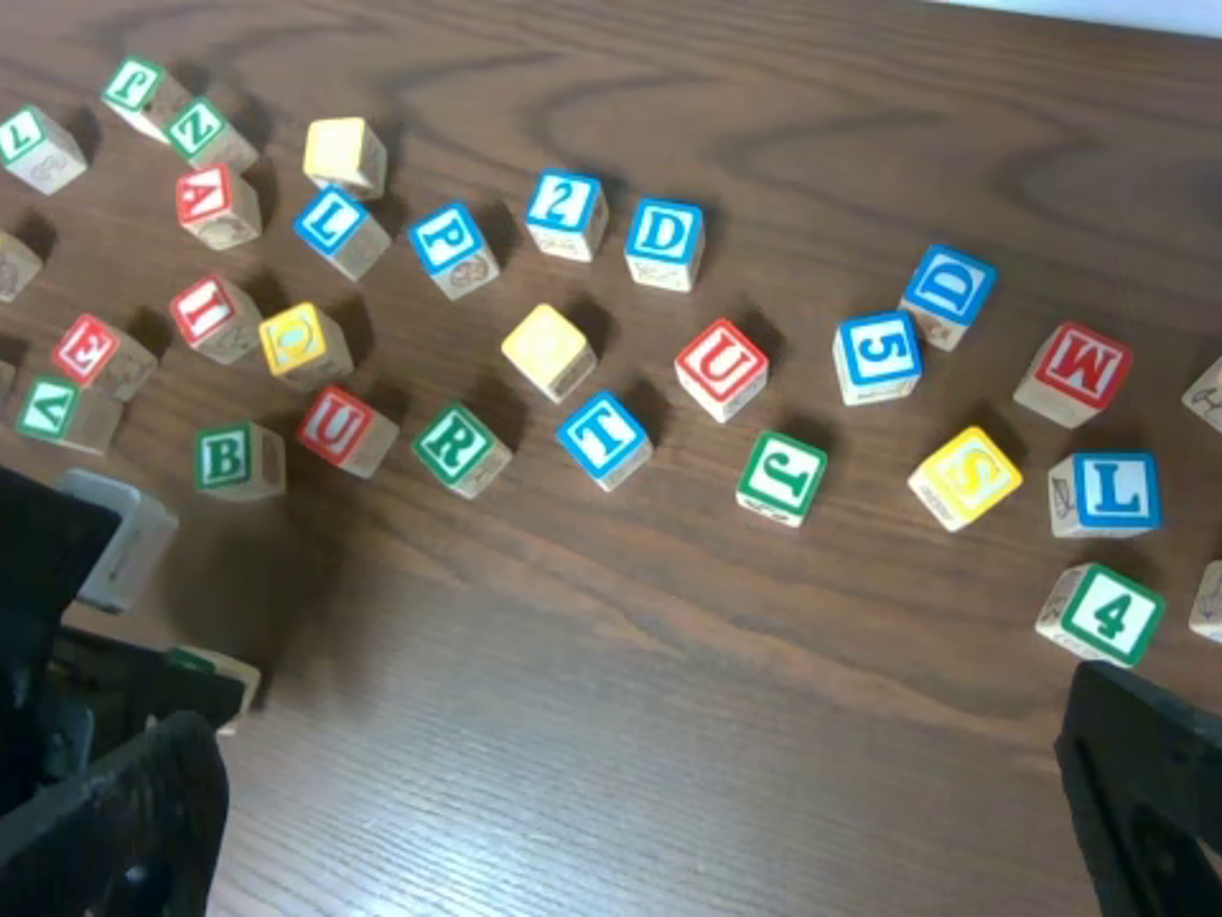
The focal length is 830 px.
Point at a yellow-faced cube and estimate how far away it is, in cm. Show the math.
Location: (966, 475)
Edges: (940, 448), (988, 508)
Size in pixels = √((988 − 940)² + (508 − 448)²) = 77 px
Actual size ≈ 3.0 cm
Distance = focal length × actual size / size in pixels = 830 × 3.0 / 77 = 32.3 cm
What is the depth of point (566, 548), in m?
0.384
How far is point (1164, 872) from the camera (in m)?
0.081
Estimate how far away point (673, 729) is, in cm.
35.9
